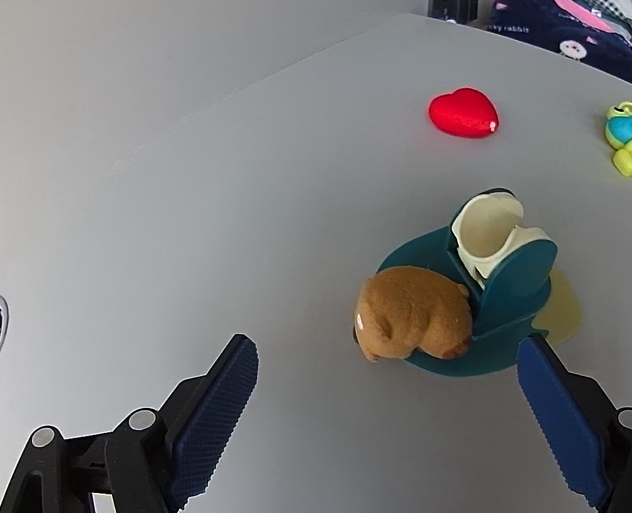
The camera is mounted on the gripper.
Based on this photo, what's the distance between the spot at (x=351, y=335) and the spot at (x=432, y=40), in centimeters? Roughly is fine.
36

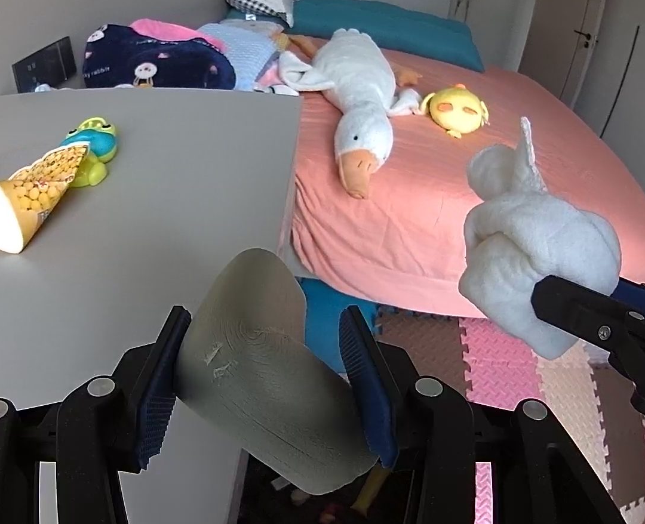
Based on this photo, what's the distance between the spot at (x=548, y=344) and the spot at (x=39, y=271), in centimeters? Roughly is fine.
28

